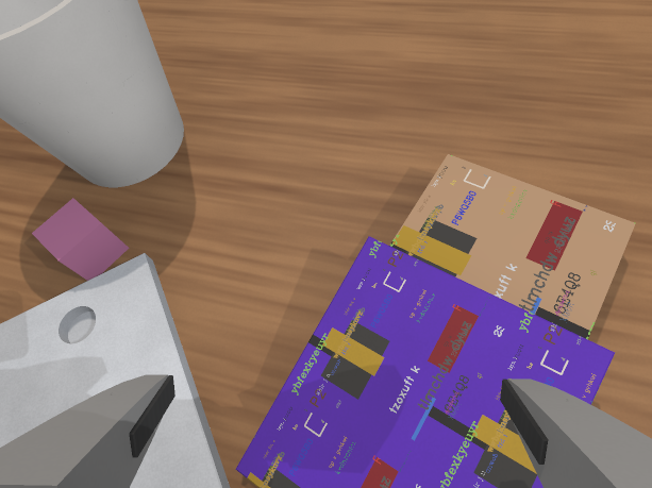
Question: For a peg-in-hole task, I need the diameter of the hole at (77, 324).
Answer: 1.6 centimeters.

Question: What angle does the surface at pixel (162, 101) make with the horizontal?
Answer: 82°.

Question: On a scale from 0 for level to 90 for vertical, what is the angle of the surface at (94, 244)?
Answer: 90°.

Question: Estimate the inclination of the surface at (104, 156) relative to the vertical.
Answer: 8°.

